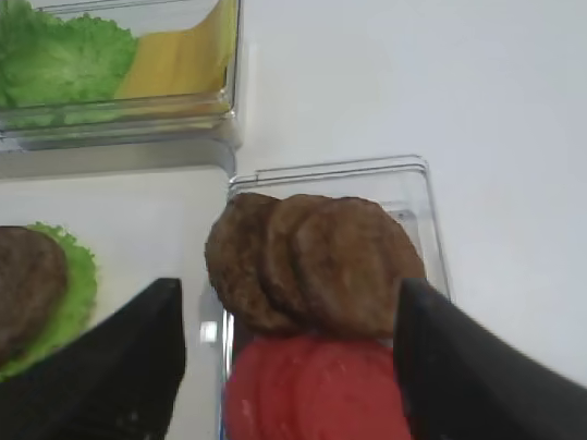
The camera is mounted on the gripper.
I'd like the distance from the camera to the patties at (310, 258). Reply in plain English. From the lens, the patties at (310, 258) are about 31.0 centimeters away.
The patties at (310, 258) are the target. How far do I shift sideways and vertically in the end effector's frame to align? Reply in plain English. To center the patties at (310, 258) on the tool axis, the gripper moves 1.3 centimeters to the right and 7.3 centimeters down.
